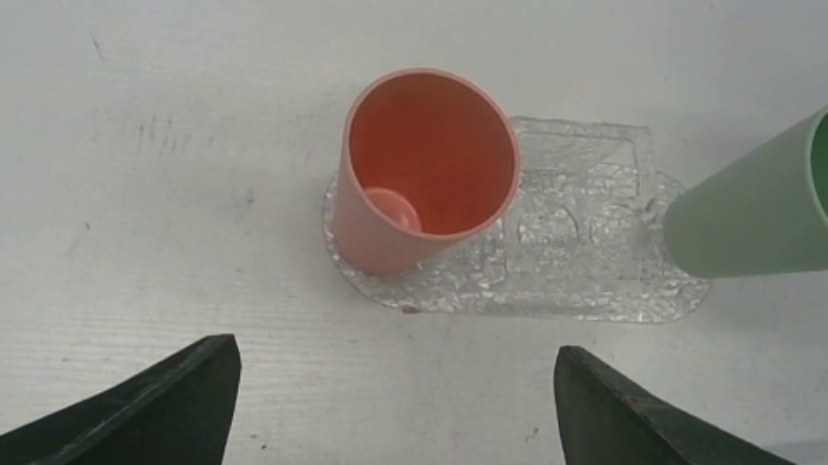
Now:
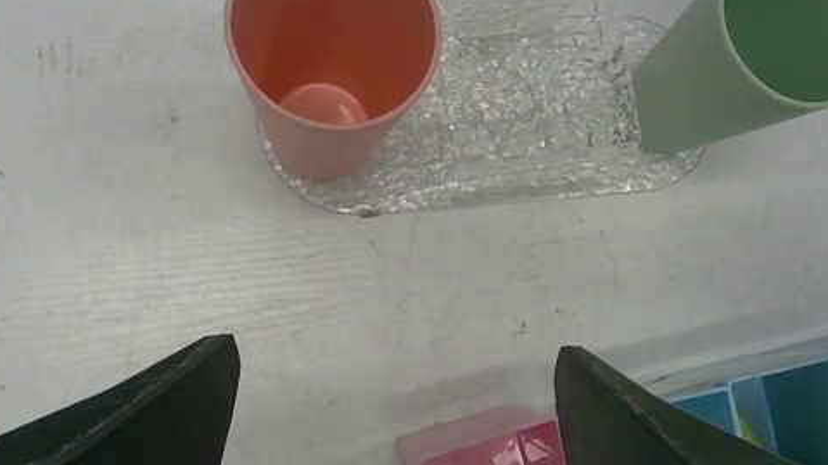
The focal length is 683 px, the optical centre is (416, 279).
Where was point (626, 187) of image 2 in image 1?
[637, 317]
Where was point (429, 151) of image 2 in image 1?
[470, 262]
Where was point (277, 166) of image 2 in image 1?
[335, 256]
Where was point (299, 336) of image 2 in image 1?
[334, 413]
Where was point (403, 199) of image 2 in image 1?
[442, 301]
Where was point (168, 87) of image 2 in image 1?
[249, 172]
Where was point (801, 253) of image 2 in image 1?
[783, 397]
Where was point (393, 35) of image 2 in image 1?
[468, 162]
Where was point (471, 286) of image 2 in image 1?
[492, 388]
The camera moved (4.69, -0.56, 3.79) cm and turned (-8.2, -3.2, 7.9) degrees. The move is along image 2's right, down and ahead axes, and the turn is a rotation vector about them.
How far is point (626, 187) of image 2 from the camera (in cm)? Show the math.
Same point in image 1: (637, 317)
Lens distortion: small
Without the rotation = (637, 317) rotated by (8.2, 3.2, -7.9) degrees = (678, 185)
Parallax in x = 678 - 626 = 52 px
Pixels from centre = 678 - 416 = 262 px
Depth = (focal length * move right - pixels from centre * move ahead) / parallax = (683 * 4.69 - 262 * 3.79) / 52 = (3203.27 - 992.98) / 52 = 2210.29 / 52 = 42.5 cm
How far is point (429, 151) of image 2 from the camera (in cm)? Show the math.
Same point in image 1: (470, 262)
Lens distortion: small
Without the rotation = (470, 262) rotated by (8.2, 3.2, -7.9) degrees = (500, 153)
Parallax in x = 500 - 429 = 71 px
Pixels from centre = 500 - 416 = 84 px
Depth = (focal length * move right - pixels from centre * move ahead) / parallax = (683 * 4.69 - 84 * 3.79) / 71 = (3203.27 - 318.36) / 71 = 2884.91 / 71 = 40.6 cm
